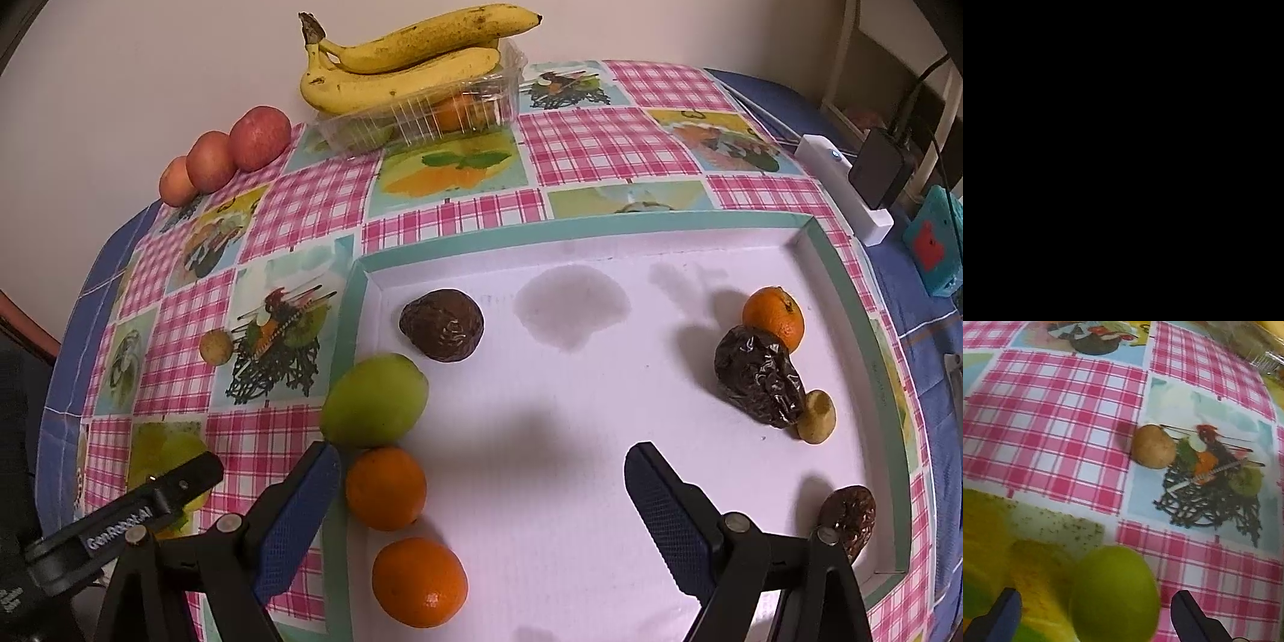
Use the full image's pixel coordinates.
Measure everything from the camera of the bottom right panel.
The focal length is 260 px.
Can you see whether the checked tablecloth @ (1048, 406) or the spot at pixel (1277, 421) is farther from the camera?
The spot at pixel (1277, 421).
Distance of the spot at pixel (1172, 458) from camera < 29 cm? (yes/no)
Yes.
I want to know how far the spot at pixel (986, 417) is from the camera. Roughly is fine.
14 cm.
